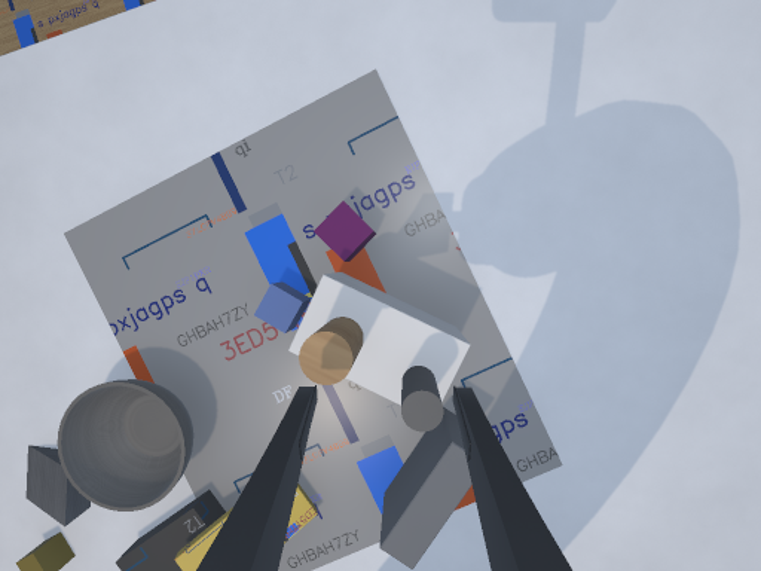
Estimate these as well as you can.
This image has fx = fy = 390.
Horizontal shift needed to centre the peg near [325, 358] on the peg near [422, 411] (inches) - 2 inches
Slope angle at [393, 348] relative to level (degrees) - 0 degrees
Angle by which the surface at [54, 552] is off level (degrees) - 90 degrees
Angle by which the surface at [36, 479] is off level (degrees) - 23 degrees
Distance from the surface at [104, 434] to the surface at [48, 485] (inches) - 3 inches
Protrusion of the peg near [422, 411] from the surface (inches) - 2 inches
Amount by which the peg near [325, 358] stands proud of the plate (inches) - 2 inches
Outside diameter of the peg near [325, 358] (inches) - 1 inch
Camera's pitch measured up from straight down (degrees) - 5 degrees
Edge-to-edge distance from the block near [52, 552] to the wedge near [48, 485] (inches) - 1 inch
